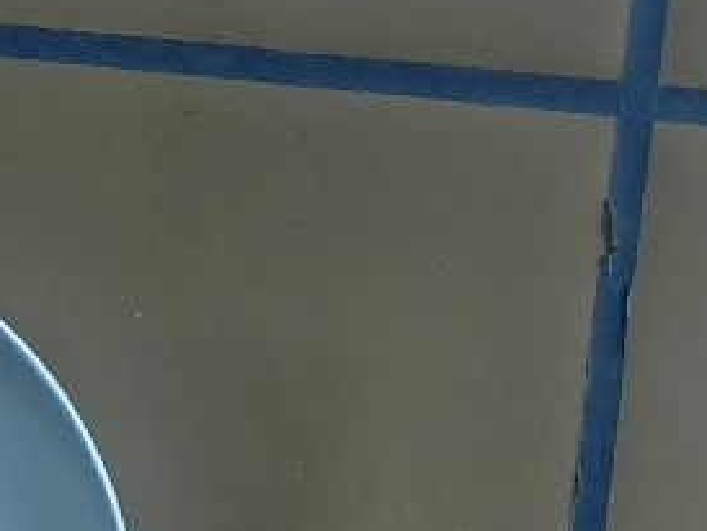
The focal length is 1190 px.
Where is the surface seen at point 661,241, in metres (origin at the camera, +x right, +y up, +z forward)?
(0.088, 0.007, 0.345)

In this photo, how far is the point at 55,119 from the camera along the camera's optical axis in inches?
13.85

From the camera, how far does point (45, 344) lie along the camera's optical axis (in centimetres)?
35.3

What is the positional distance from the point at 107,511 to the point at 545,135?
0.540ft

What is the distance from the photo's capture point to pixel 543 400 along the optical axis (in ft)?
1.14

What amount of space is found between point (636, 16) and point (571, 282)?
3.08 inches

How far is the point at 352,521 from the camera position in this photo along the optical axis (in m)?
0.35

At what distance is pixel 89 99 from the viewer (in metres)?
0.35

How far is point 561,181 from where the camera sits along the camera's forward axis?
13.63 inches

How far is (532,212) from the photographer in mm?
347

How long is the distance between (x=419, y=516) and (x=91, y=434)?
100mm

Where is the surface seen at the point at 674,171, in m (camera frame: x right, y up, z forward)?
(0.091, 0.027, 0.345)

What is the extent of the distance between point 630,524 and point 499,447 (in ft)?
0.14

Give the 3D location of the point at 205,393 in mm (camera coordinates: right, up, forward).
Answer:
(-44, -38, 351)

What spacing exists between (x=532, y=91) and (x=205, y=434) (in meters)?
0.14

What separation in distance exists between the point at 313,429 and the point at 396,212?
0.07 m

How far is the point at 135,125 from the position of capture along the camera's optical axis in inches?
13.81

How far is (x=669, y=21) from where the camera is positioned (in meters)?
0.34
